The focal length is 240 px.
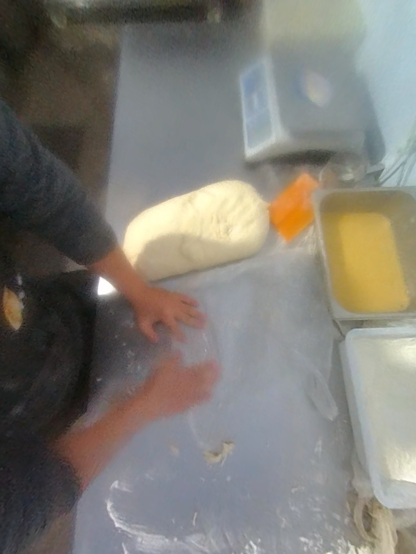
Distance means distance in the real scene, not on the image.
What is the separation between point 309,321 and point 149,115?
83.5cm

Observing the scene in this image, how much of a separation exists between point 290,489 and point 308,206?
0.674m

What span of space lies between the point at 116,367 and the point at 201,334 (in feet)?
0.716

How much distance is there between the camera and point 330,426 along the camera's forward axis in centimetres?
53.5

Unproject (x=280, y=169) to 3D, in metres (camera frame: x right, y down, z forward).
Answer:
(0.222, -0.327, 0.734)

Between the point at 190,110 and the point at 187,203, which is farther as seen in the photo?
the point at 190,110

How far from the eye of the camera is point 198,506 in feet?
1.650

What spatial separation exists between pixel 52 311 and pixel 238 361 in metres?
0.467

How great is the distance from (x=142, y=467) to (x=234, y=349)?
12.71 inches

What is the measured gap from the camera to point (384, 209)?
0.612 m

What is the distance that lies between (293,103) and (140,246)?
587mm

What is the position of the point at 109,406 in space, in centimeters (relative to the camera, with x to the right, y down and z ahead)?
(-21.6, 28.5, 52.9)

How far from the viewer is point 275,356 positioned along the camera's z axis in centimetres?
56.5

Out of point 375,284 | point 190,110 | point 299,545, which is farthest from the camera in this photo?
point 190,110

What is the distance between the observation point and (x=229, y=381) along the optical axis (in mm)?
574

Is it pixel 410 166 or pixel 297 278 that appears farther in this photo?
pixel 410 166

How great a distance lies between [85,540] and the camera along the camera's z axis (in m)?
0.495

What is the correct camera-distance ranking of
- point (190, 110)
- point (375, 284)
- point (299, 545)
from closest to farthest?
point (299, 545) < point (375, 284) < point (190, 110)

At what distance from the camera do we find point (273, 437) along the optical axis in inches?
21.43

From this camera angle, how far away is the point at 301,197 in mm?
670

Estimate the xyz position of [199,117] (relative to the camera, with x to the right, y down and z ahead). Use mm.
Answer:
(-26, -511, 769)

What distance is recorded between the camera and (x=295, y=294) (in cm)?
57.5

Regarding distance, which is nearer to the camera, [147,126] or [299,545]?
[299,545]
